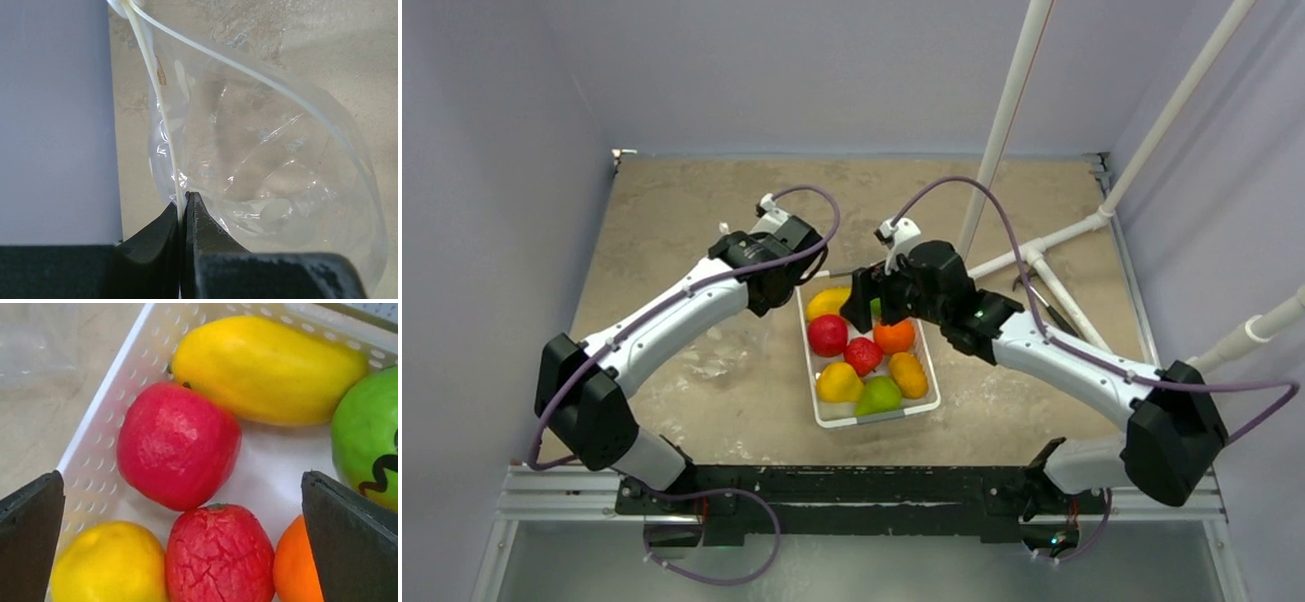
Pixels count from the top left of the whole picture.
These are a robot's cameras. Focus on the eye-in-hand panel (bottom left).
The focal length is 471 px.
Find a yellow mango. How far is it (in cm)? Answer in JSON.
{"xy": [267, 370], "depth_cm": 27.3}
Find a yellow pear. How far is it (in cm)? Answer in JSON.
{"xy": [116, 582], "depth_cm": 25.8}
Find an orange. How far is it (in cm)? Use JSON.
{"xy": [295, 577], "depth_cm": 23.7}
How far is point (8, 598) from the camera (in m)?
0.102
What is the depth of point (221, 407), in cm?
29.2
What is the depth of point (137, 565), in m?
0.265
